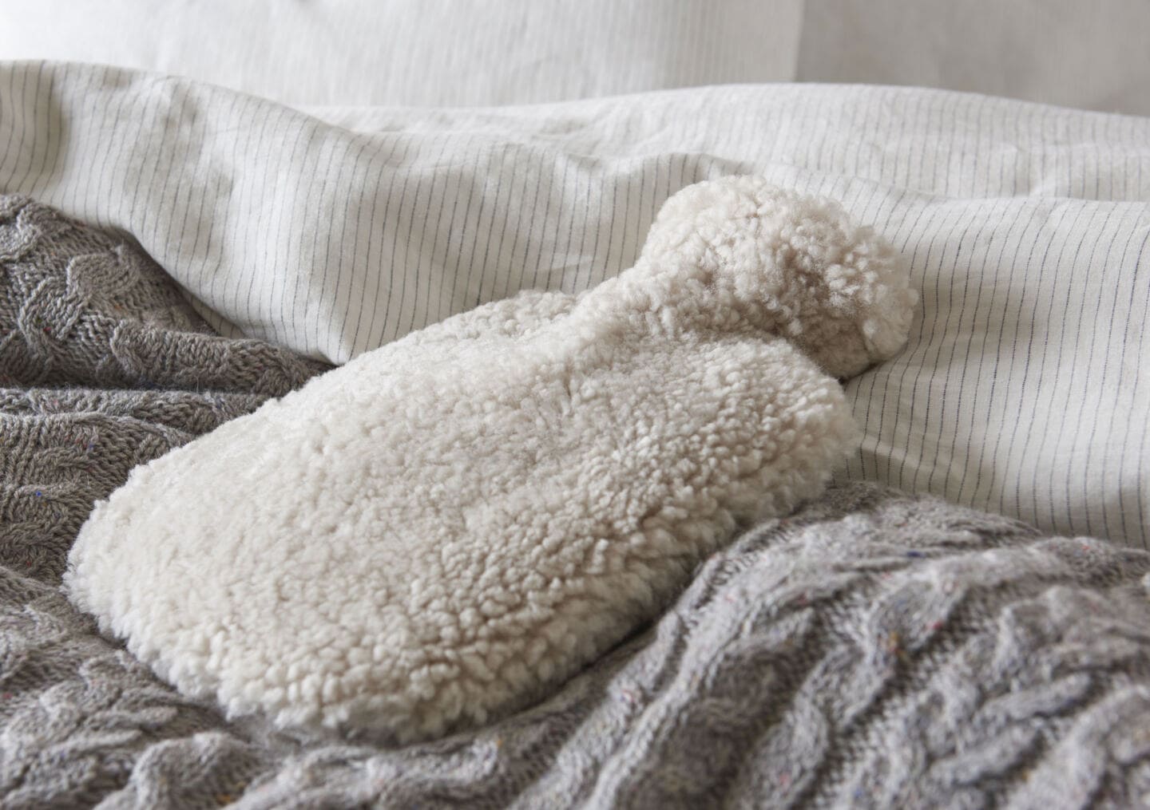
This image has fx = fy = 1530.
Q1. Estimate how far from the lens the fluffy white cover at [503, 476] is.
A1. 53.3 centimetres.

